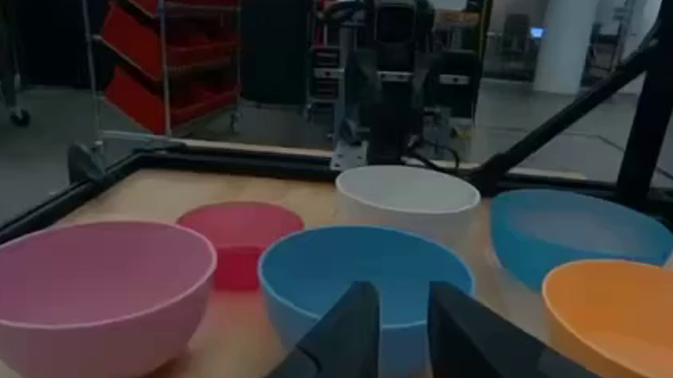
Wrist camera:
**Give me the in-plane correction for aiming the gripper at the small orange bowl located at [669, 335]. Reply in plain English.**
Go 22.9 centimetres right and 16.7 centimetres down.

**How should I move, left or right, to get my gripper in line with the pink bowl located at [88, 293]? Reply in plain English.**
The pink bowl located at [88, 293]? left.

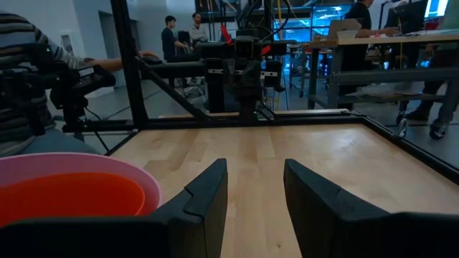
**How should I move, left or right, to get my gripper in line with the pink bowl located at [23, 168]? Reply in plain English.**
The pink bowl? left.

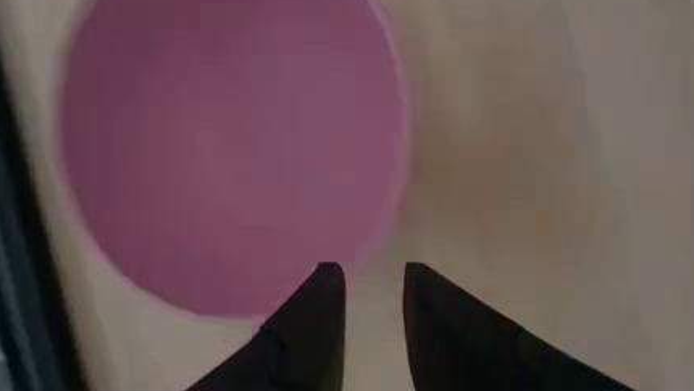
**How should I move, left or right, to get my gripper in line with the pink bowl located at [234, 102]? Reply in plain English.**
The pink bowl located at [234, 102]? left.

